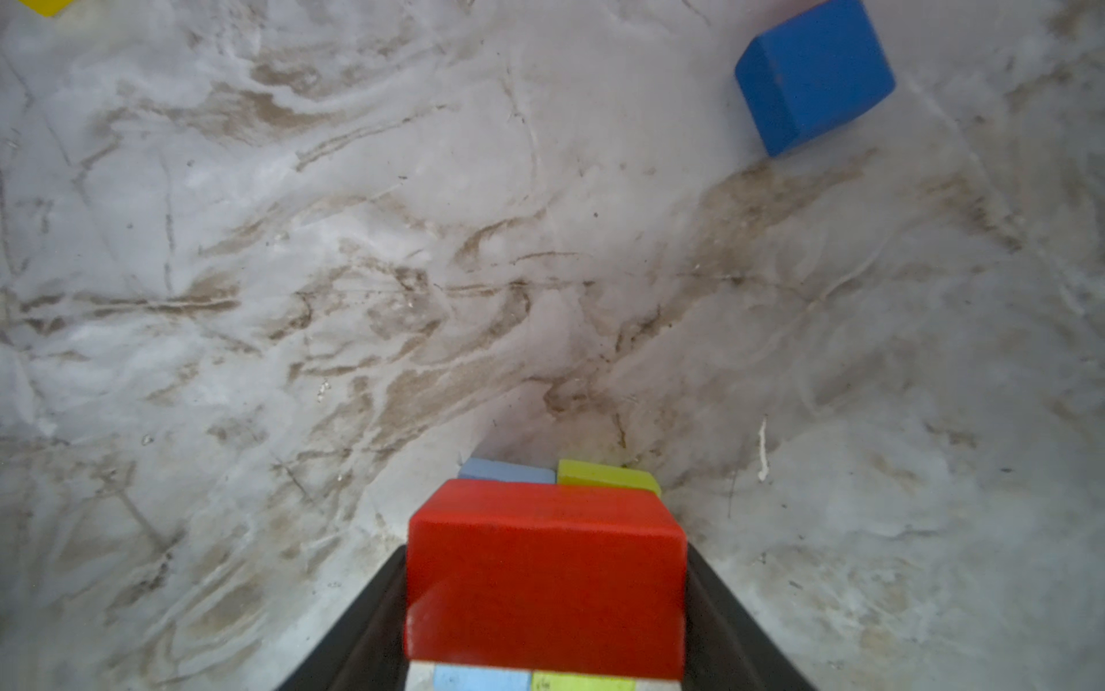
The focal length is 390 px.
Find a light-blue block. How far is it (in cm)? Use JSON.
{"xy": [477, 469], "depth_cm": 12.1}
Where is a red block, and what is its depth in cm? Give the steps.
Location: (547, 572)
Endpoints: (407, 570), (684, 586)
Size in the image = sqrt((684 - 407)^2 + (586 - 570)^2) = 277 px
Actual size ≈ 5.8 cm
Depth = focal length * actual size / size in the image = 390 * 5.8 / 277 = 8.2 cm
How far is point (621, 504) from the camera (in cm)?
9.6
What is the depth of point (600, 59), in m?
0.12
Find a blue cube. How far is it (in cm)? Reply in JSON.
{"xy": [815, 75], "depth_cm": 10.8}
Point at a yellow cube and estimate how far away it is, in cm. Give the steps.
Location: (573, 471)
Endpoints: (558, 470), (657, 483)
Size in the image = sqrt((657 - 558)^2 + (483 - 470)^2) = 100 px
Actual size ≈ 3.0 cm
Depth = focal length * actual size / size in the image = 390 * 3.0 / 100 = 11.7 cm
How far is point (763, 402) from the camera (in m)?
0.12
